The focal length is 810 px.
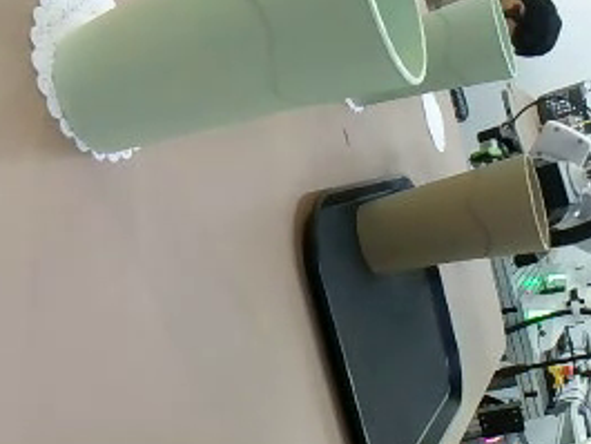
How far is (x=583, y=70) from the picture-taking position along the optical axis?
11.012ft

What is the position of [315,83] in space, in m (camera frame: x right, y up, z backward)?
(0.007, 0.056, -0.324)

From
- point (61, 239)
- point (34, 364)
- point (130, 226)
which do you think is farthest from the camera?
point (130, 226)

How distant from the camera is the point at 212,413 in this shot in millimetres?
431

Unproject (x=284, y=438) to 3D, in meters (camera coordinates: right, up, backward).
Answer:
(-0.009, -0.136, -0.500)

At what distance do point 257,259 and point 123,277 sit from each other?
15.6 cm

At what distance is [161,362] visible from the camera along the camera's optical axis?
0.397 metres

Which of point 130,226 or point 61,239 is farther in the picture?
point 130,226

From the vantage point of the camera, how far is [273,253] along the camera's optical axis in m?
0.560

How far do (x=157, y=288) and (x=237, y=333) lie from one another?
8.3 centimetres

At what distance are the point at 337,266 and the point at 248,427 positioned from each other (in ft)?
0.709

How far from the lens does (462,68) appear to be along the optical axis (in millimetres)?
730

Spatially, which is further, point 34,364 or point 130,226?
point 130,226

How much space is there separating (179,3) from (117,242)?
0.120 m

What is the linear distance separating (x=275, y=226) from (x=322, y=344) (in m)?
0.099

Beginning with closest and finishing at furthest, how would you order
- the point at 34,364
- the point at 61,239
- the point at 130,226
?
the point at 34,364, the point at 61,239, the point at 130,226

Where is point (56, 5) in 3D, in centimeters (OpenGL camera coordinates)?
(-11.9, 10.7, -38.1)

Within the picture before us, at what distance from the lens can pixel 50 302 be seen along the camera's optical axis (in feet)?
1.086

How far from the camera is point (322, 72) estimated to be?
1.042 feet

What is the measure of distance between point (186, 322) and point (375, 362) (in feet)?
1.015

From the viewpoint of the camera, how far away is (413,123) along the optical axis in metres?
1.097

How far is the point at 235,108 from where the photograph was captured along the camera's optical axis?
0.346 meters

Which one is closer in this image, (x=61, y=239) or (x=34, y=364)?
(x=34, y=364)
